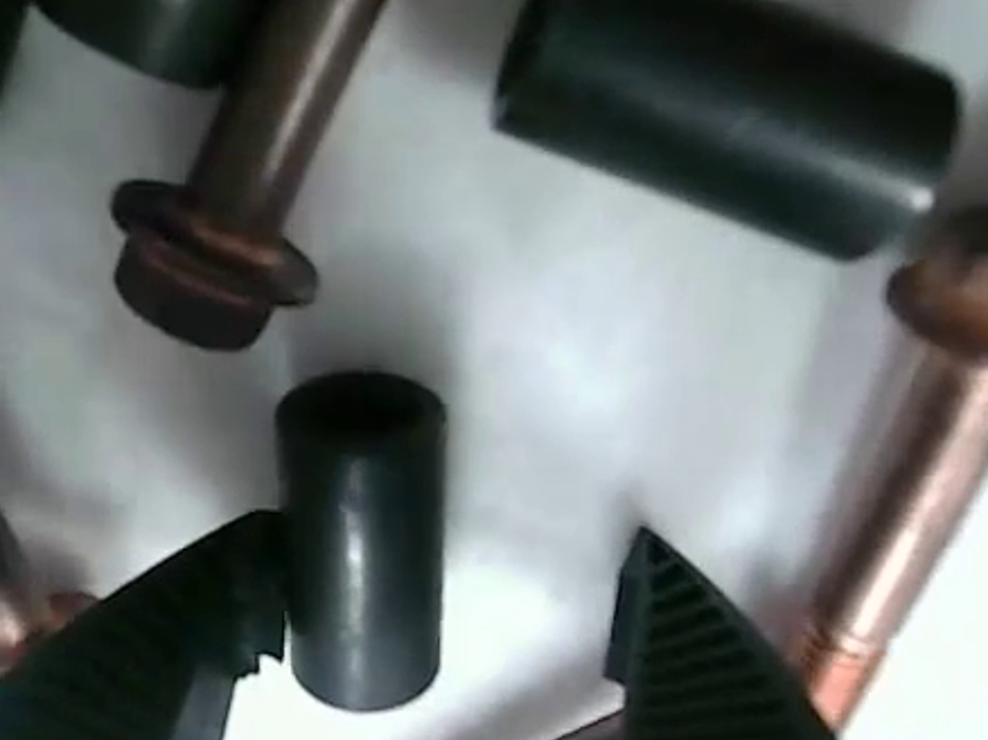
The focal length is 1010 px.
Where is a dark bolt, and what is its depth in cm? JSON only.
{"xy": [258, 111], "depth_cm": 9.8}
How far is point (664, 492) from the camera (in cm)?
12.9
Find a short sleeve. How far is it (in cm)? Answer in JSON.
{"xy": [364, 533], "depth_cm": 11.9}
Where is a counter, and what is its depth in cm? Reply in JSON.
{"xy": [553, 382], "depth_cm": 12.4}
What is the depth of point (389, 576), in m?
0.122
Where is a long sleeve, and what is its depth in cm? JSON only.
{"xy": [725, 86], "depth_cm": 9.2}
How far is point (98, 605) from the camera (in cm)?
11.2
